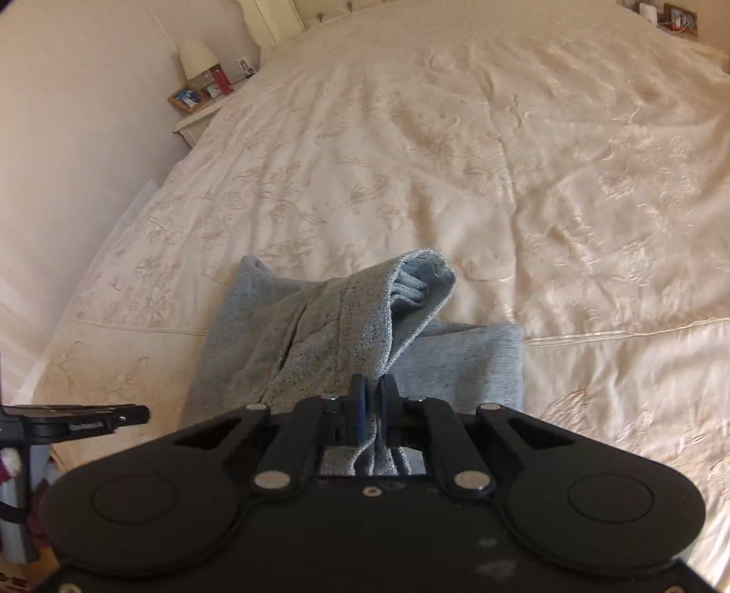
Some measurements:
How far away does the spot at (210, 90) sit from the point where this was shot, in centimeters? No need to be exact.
It's 143 cm away.
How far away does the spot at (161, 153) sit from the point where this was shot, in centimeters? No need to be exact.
It's 146 cm away.
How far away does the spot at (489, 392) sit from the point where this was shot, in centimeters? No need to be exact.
It's 25 cm away.
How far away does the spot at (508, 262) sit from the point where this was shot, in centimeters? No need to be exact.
It's 34 cm away.
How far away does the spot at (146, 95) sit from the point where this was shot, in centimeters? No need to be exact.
It's 129 cm away.
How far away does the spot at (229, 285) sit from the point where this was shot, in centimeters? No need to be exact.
It's 44 cm away.
